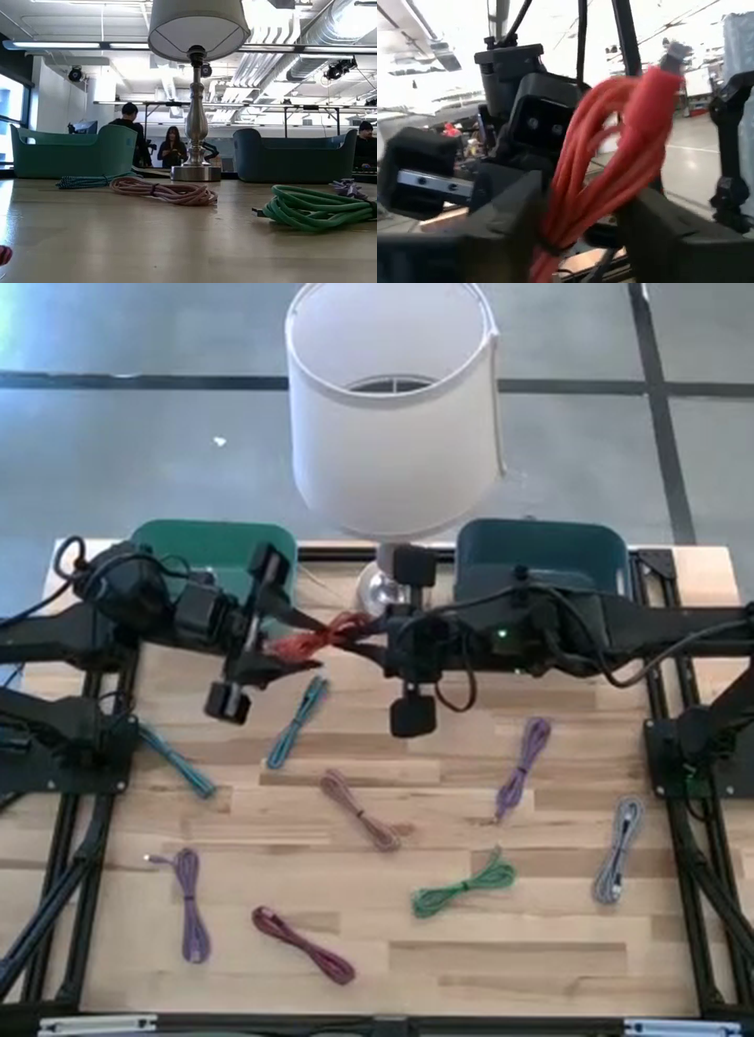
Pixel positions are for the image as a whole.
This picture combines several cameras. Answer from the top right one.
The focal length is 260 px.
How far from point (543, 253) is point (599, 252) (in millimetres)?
823

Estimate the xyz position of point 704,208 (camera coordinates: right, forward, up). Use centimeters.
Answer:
(157.9, 293.9, -75.8)

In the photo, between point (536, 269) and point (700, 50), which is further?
point (700, 50)

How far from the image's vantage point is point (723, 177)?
75.6 cm

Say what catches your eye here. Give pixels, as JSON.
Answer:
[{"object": "red cable", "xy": [572, 216]}]

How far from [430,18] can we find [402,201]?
4.487m

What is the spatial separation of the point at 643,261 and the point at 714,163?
4.834m

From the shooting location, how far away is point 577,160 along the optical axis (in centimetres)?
8.5

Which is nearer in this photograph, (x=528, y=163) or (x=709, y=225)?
(x=709, y=225)

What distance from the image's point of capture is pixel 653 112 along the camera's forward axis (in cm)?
6.9

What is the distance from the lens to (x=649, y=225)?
7.3cm

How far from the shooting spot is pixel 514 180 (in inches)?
6.60

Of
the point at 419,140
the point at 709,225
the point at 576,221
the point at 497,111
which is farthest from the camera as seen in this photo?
the point at 497,111

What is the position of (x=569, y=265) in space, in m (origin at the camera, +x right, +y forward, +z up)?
(0.013, 0.789, -0.389)

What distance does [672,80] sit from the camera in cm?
6.5

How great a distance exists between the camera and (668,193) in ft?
11.775

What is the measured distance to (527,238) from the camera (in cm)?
7.5

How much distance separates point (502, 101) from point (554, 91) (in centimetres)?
6.6
